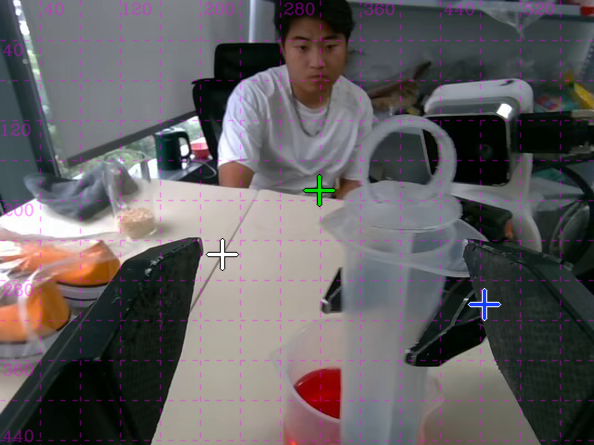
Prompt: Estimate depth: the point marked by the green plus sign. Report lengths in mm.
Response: 1045 mm

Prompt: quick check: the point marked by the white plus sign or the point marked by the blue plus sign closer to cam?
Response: The point marked by the blue plus sign

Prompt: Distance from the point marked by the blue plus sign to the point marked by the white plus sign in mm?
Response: 489 mm

